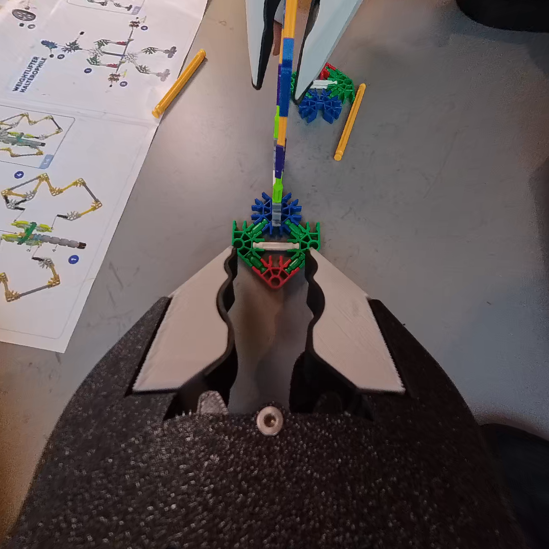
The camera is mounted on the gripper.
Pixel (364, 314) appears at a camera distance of 0.087 meters.
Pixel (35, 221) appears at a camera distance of 0.170 meters.
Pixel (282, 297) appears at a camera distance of 0.161 meters.
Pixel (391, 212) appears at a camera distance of 0.181 meters.
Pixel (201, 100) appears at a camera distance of 0.208 meters.
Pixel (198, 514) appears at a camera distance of 0.040 meters.
